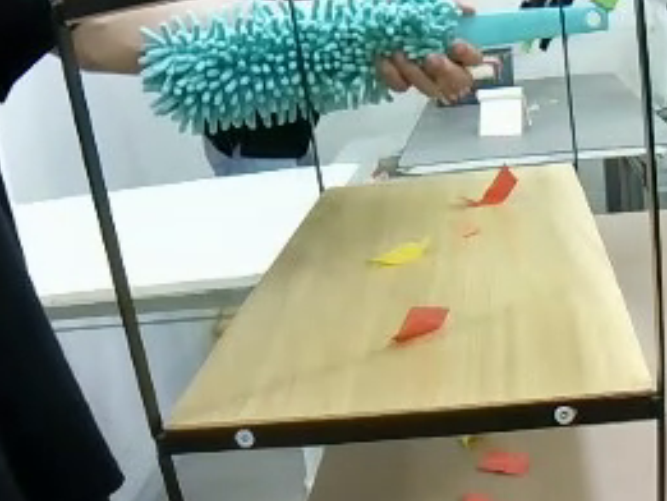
The spot at column 435, row 126 — depth? Answer: 2.333 meters
So how far away from us is the shelf at column 341, row 377 in this picture? Answer: 0.387 meters
Estimate the camera's range to the spot at column 430, row 428. Answer: 0.350 meters
Please give distance of the spot at column 435, row 126 from the shelf at column 341, row 377. Answer: 1.997 meters
